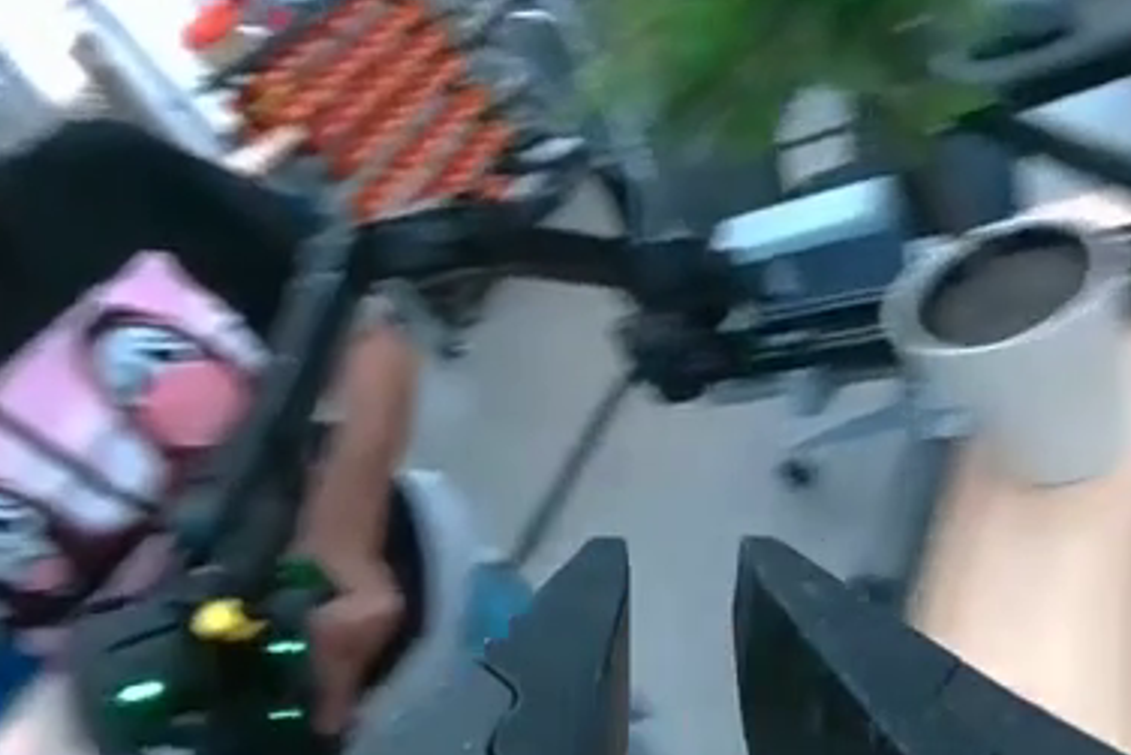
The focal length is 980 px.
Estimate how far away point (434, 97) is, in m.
3.65
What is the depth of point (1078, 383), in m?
0.59
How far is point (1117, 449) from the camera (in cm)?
63.2
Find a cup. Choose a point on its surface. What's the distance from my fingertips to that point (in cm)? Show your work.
Where the fingertips would meet: pixel (686, 582), depth ≈ 10.9 cm
Cup: pixel (1006, 308), depth ≈ 62.3 cm
Forward = object depth − fingertip depth = 62.3 − 10.9 = 51.4 cm
Right of the fingertips ≈ 25.4 cm
Down from the fingertips ≈ -8.6 cm
Total distance = √(forward² + right² + down²) = √(51.4² + 25.4² + (-8.6)²) = 58.0 cm
